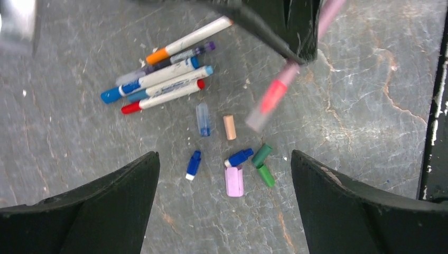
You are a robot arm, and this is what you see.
TCP lateral offset to the pink pen at (259, 116)	1.0 in to the right
distance from fingertips to the blue cap at (137, 96)	8.0 in
viewer distance to the pink pen at (259, 116)	6.7 in
